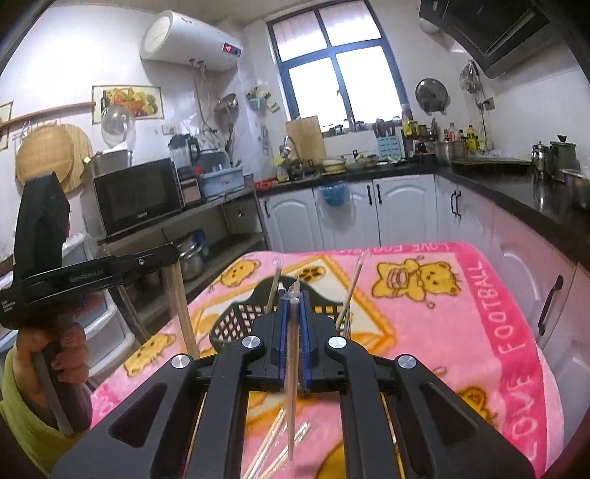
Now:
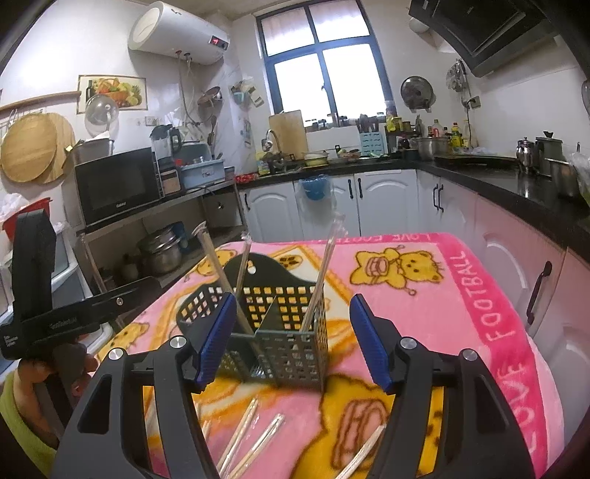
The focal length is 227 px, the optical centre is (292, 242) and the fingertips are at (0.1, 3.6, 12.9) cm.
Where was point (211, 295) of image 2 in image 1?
[242, 312]
